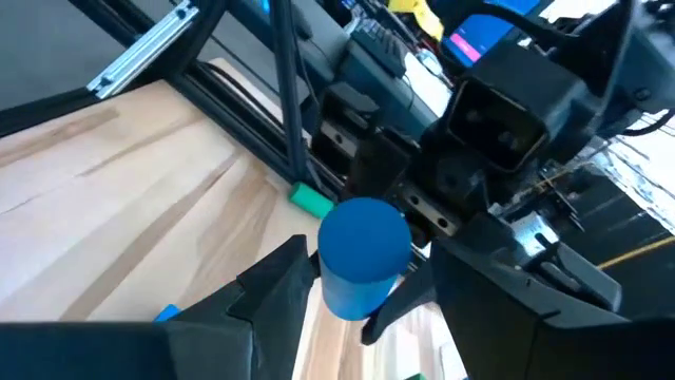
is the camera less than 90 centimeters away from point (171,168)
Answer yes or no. Yes
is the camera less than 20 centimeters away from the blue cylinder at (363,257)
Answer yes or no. Yes
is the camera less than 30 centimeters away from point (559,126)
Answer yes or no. Yes
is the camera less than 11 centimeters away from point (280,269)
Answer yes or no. Yes
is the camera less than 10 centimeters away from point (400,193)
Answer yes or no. No
